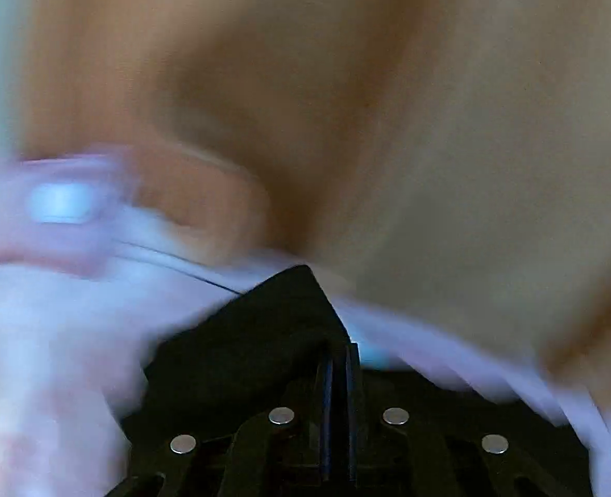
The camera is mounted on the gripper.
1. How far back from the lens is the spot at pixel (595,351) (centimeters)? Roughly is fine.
25
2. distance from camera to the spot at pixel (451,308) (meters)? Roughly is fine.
0.30
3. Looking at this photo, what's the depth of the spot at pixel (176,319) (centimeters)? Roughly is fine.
29
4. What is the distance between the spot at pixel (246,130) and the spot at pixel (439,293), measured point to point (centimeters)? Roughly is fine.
24
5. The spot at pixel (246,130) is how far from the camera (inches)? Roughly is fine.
10
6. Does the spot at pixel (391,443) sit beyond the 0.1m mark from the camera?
no
